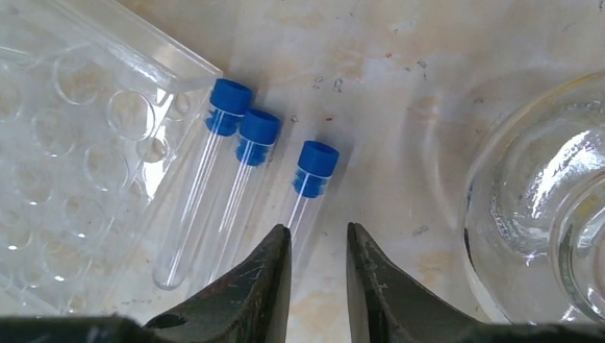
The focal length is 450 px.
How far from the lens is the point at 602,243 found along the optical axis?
95mm

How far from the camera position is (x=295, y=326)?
0.179 metres

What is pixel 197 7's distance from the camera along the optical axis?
15.5 centimetres

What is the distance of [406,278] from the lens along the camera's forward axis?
0.322ft

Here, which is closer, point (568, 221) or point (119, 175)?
point (568, 221)

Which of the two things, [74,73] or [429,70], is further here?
[74,73]

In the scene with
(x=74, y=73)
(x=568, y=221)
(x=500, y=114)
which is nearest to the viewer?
(x=568, y=221)

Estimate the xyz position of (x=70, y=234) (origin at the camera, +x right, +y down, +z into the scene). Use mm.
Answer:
(-93, 25, 186)

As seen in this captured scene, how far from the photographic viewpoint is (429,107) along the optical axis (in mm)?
149

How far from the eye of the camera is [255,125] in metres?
0.151

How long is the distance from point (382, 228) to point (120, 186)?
3.96 inches

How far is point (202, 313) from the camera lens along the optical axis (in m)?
0.079

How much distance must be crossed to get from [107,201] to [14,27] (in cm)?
7.1

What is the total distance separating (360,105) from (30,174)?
0.434 ft

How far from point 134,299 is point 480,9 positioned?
0.558 feet

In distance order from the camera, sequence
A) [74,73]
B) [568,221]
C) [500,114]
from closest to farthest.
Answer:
[568,221]
[500,114]
[74,73]

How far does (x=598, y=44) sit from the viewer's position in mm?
134

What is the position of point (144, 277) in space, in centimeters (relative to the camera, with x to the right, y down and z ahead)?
(-6.3, 4.3, 18.5)

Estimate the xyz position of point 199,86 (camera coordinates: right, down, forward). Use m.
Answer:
(-0.036, -0.030, 0.161)

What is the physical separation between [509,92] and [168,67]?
0.116m

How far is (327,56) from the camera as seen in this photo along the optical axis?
151 millimetres

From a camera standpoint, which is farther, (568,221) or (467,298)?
(467,298)

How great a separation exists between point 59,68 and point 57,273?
3.32 inches
